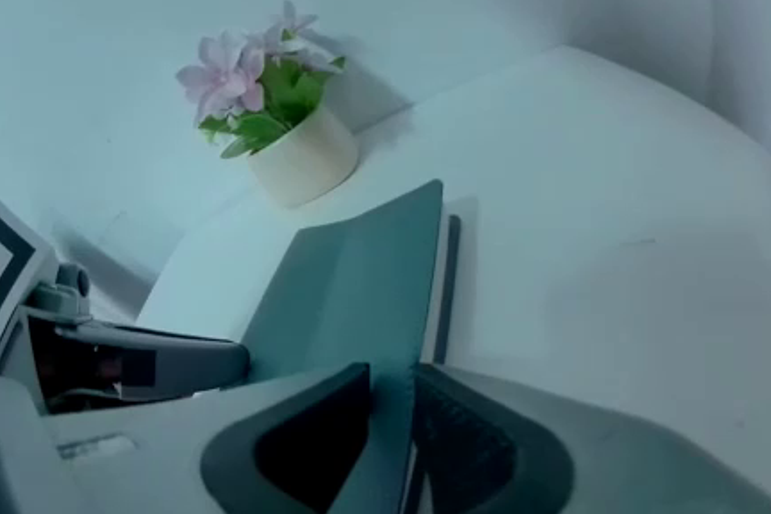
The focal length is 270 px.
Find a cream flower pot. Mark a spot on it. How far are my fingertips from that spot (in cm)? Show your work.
Where the fingertips would meet: at (376, 357), depth ≈ 10.7 cm
Cream flower pot: at (309, 159), depth ≈ 27.5 cm
Ahead = object depth − fingertip depth = 27.5 − 10.7 = 16.8 cm
Right of the fingertips ≈ -8.2 cm
Down from the fingertips ≈ -12.8 cm
Distance = √(ahead² + right² + down²) = √(16.8² + (-8.2)² + (-12.8)²) = 22.7 cm
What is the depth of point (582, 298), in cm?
11.0
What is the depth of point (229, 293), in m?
0.263
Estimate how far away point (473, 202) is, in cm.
18.5
